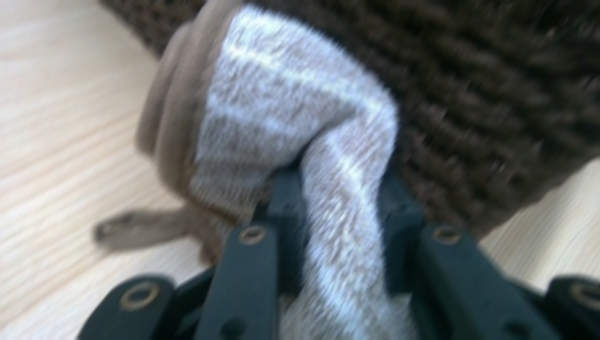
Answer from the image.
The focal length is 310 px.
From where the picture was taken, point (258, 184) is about 3.8 inches away.
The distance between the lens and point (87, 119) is 7.3 inches.
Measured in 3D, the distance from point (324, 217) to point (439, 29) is 2.5 inches.
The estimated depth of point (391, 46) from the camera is 4.0 inches.
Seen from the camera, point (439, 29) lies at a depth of 3.5 inches.
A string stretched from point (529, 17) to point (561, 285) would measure 2.4 inches.
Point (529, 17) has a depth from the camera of 2.9 inches.
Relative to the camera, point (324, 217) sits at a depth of 3.1 inches.
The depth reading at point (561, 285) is 2.4 inches.
